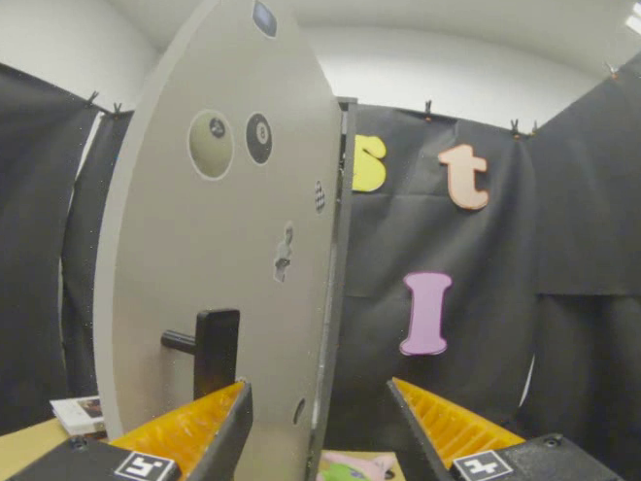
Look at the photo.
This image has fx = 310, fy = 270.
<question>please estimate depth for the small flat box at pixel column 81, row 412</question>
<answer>54.9 cm</answer>
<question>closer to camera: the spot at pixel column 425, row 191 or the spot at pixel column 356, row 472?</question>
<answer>the spot at pixel column 356, row 472</answer>
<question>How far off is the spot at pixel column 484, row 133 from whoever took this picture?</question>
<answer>102.8 cm</answer>
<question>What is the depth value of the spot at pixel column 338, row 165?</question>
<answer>47.7 cm</answer>
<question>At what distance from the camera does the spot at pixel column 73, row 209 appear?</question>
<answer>97.7 cm</answer>
